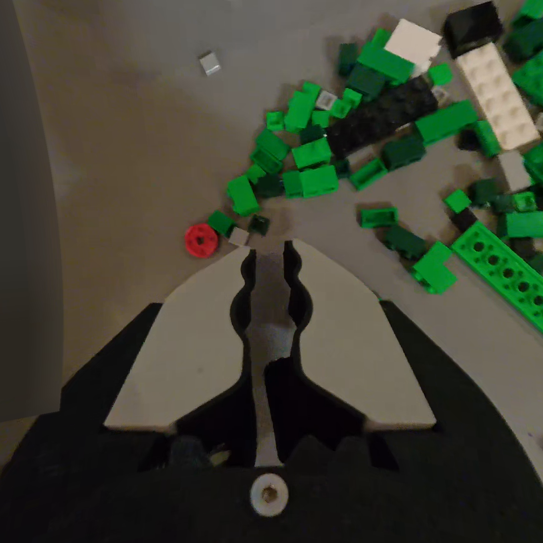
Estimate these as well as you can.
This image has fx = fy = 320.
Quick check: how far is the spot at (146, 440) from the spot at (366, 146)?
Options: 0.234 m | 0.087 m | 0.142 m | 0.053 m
0.142 m

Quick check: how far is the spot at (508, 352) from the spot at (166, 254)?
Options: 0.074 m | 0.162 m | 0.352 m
0.162 m

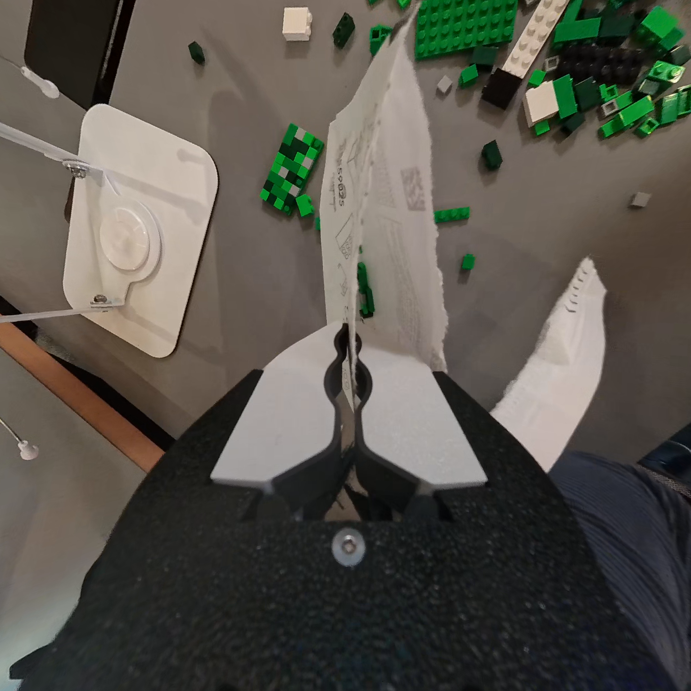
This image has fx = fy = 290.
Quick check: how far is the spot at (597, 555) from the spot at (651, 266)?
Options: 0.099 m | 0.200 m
0.200 m

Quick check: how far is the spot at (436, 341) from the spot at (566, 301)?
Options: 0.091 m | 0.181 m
0.091 m

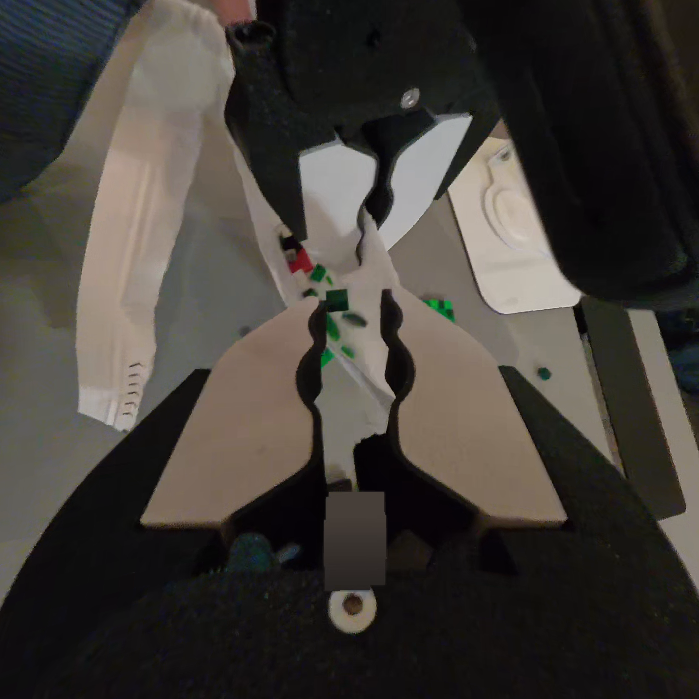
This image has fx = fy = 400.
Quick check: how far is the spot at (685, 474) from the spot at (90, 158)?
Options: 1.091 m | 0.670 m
0.670 m

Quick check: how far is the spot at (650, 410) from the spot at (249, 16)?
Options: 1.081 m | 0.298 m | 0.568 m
0.568 m

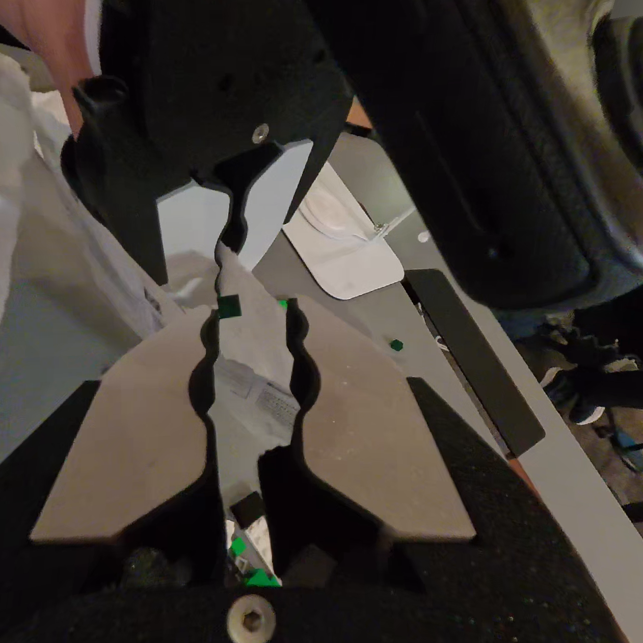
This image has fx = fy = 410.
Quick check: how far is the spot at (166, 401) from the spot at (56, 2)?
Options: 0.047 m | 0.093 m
0.093 m

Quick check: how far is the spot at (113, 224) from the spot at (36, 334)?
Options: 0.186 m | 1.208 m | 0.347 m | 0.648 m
0.186 m

